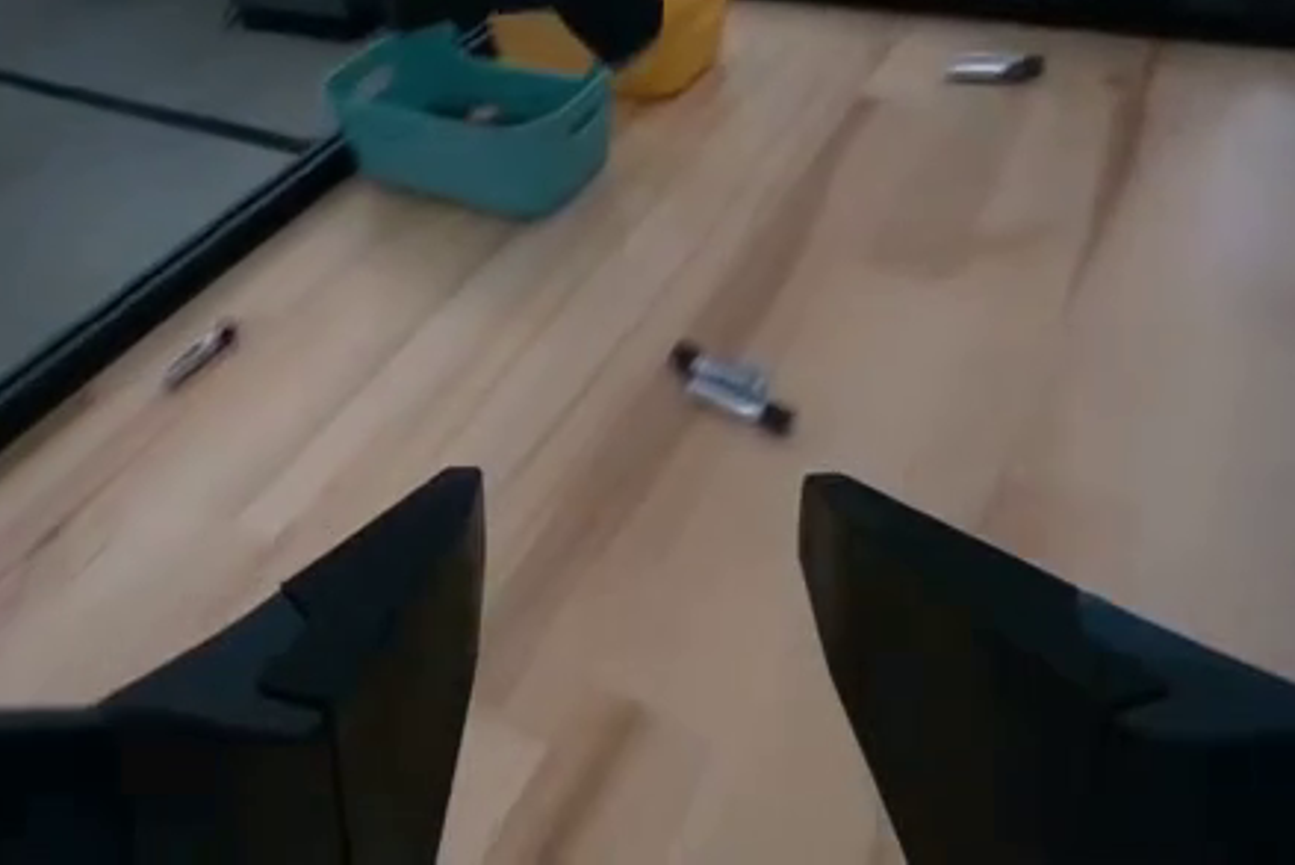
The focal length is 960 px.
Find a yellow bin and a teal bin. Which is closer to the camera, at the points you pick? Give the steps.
Yellow bin: at (535, 42), depth ≈ 60.1 cm
Teal bin: at (529, 172), depth ≈ 48.4 cm
Comparison: 48.4 < 60.1
Answer: teal bin
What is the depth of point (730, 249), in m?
0.467
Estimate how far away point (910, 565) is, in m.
0.080
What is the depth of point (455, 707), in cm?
8.9
